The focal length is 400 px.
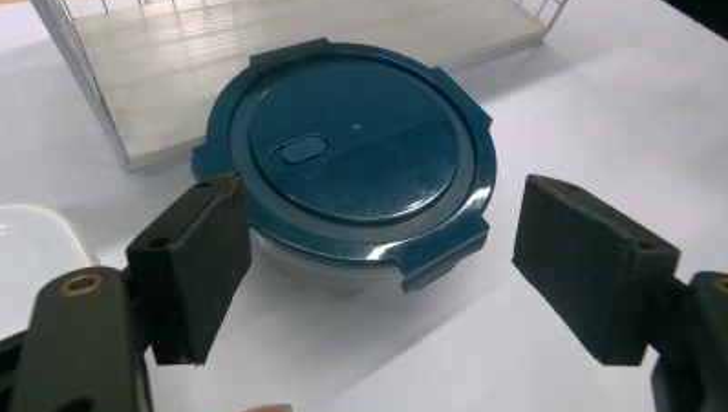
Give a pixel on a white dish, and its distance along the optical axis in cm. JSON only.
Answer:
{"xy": [15, 255], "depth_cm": 14.7}

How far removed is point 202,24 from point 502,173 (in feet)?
0.864

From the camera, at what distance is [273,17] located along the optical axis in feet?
1.100

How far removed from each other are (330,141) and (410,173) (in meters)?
0.042

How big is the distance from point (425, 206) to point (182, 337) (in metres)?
0.130

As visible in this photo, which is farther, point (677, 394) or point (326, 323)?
point (326, 323)

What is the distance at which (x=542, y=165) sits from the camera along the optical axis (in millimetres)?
308

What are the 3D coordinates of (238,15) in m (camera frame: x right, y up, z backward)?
(-0.105, 0.159, -0.330)

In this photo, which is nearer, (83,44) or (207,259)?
(207,259)

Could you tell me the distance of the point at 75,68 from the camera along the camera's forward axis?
0.184 m

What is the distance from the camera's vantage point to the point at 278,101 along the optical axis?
0.206m

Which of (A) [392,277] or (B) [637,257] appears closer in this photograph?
(B) [637,257]

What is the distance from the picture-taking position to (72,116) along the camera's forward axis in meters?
0.264

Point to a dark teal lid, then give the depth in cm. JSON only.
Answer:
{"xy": [353, 145], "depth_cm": 19.7}

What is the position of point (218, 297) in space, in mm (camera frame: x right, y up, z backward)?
(-32, -20, -87)

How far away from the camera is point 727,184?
0.329 m

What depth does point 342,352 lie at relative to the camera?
207 mm

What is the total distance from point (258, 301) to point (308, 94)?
0.377 ft

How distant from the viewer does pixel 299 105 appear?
0.679ft
